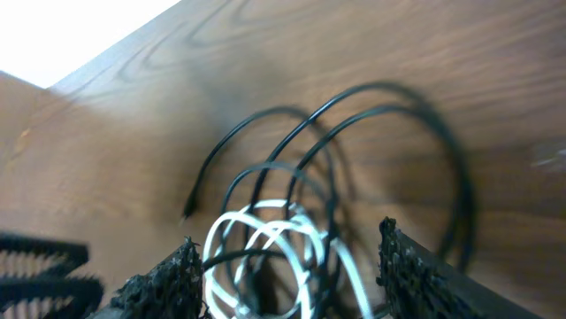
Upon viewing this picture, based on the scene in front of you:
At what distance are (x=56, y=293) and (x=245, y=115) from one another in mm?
188

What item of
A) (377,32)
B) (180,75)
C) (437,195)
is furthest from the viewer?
(180,75)

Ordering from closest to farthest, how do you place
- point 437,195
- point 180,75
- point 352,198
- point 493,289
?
1. point 493,289
2. point 437,195
3. point 352,198
4. point 180,75

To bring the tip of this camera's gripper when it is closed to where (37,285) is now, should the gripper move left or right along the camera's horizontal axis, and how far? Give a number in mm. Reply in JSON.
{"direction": "left", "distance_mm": 125}

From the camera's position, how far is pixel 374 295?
0.161 m

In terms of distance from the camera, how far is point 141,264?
0.294 m

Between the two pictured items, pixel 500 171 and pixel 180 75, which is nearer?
pixel 500 171

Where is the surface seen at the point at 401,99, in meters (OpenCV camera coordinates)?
(0.081, -0.039, 0.190)

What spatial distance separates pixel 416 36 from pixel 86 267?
43.5cm

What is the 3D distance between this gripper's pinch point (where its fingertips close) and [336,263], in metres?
0.097

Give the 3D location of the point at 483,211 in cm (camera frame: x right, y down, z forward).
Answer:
(10.3, 2.7, 14.5)

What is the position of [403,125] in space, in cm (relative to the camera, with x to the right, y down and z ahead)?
(7.9, -2.1, 18.3)

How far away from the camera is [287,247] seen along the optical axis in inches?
7.54

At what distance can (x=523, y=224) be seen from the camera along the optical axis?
0.134 m

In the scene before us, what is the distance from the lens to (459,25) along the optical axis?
183 mm

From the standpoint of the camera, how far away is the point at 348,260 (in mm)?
174

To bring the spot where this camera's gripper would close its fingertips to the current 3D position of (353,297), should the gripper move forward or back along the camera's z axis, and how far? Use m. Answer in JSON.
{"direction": "forward", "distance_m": 0.072}

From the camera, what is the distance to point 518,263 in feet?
0.430

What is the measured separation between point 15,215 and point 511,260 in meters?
0.814

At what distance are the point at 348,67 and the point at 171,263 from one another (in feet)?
0.634

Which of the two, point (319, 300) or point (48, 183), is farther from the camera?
point (48, 183)

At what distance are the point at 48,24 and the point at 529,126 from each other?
0.779 m

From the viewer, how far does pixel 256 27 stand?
0.313m

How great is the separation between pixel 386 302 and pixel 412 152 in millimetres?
116

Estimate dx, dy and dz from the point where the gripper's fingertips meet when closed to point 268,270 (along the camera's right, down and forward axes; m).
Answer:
(-0.008, 0.046, 0.111)

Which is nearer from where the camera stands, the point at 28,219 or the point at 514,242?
the point at 514,242

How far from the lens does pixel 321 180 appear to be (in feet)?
0.674
